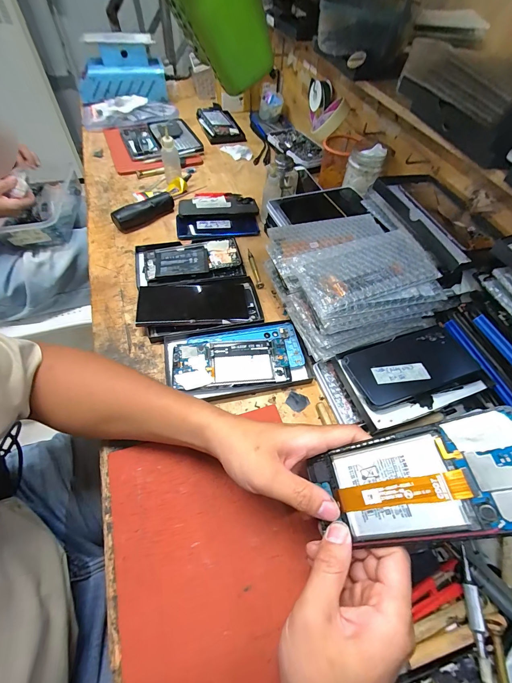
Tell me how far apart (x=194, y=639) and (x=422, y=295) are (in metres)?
0.420

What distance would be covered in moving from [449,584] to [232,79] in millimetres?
607

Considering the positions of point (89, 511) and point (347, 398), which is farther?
point (89, 511)

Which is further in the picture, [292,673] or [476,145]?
[476,145]

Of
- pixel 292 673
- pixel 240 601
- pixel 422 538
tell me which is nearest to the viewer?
pixel 292 673

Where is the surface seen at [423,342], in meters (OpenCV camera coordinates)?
(0.228, 0.001, 0.401)

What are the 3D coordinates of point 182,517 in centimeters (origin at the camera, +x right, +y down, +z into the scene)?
(-7.5, 18.0, 30.0)

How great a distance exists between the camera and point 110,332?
1.386 feet

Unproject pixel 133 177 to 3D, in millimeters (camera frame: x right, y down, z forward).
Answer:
(-261, -350, 629)

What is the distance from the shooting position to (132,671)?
24.1cm

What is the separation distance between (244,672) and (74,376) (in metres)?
0.301

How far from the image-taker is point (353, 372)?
0.368 m

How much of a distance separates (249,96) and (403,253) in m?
0.719

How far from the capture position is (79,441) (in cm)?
44.9

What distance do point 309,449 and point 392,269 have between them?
0.249 meters

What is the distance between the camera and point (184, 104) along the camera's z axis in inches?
34.32

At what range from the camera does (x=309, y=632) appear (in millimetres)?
184

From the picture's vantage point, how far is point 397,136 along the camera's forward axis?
1.691 ft

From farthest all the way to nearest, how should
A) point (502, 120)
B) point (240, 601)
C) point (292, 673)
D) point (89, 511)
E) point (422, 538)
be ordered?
point (89, 511) > point (502, 120) > point (240, 601) > point (422, 538) > point (292, 673)

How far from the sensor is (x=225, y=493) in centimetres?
31.7

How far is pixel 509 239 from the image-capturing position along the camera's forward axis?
1.066ft

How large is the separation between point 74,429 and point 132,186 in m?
0.517

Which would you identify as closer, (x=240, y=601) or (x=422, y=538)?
(x=422, y=538)
